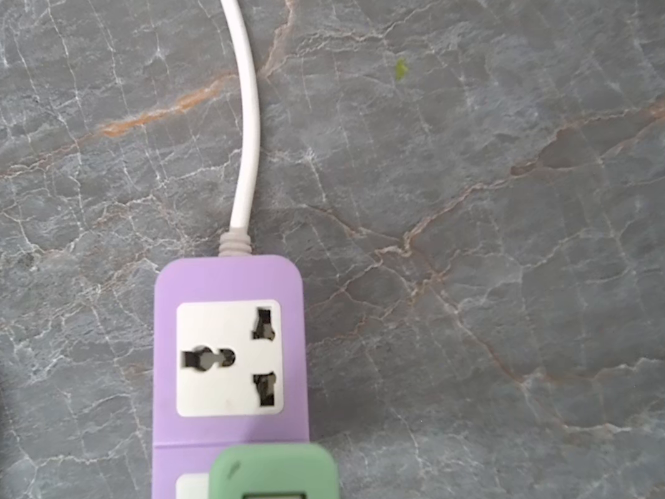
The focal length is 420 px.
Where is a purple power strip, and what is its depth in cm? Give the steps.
Location: (251, 277)
Endpoints: (153, 421), (308, 423)
Apparent size = √((308 - 153)² + (423 - 421)²) = 155 px
Real size ≈ 4.5 cm
Depth = focal length · real size / apparent size = 420 · 4.5 / 155 = 12.2 cm
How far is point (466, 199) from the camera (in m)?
0.174
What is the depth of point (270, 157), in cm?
17.7
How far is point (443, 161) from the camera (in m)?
0.176
